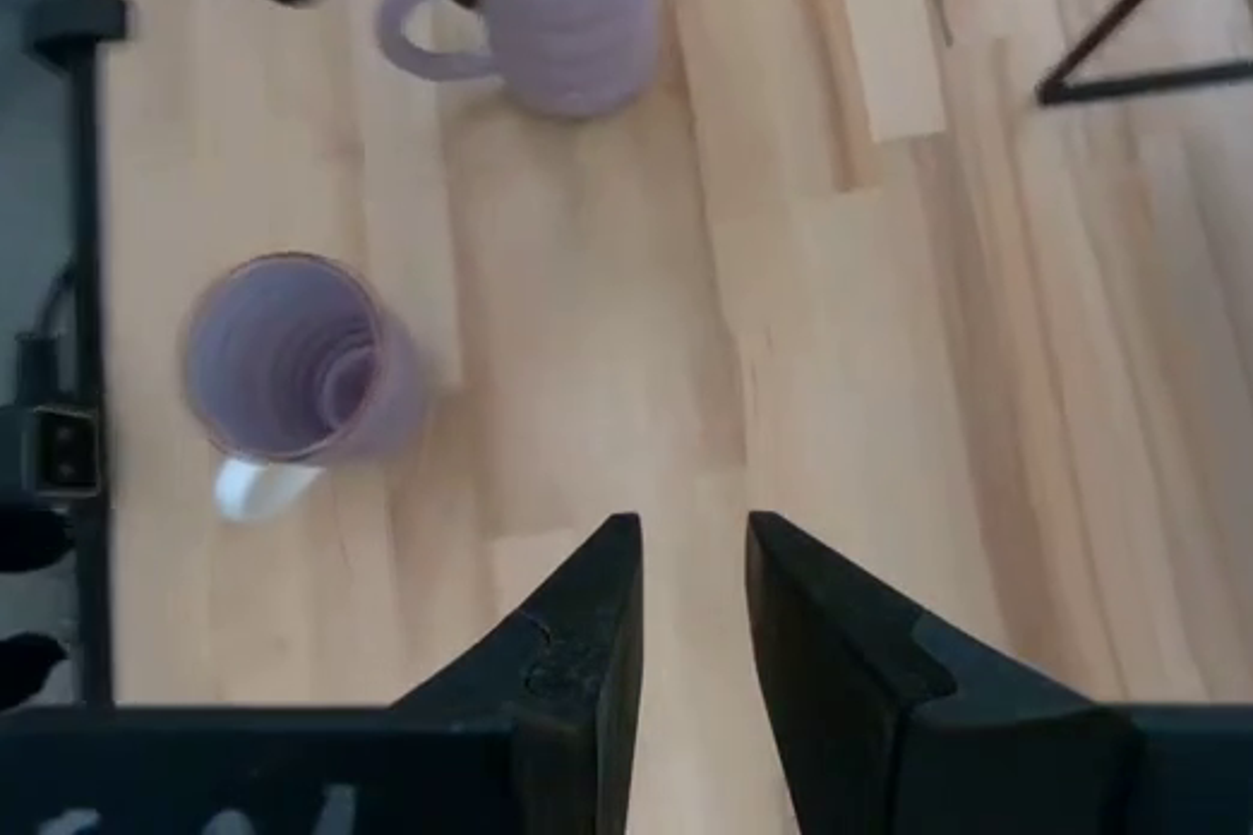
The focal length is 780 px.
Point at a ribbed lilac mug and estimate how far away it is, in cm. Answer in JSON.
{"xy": [572, 20], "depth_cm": 34.1}
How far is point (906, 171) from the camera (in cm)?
41.5
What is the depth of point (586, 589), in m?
0.080
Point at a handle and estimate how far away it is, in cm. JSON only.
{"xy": [258, 490], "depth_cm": 32.9}
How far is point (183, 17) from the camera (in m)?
0.451
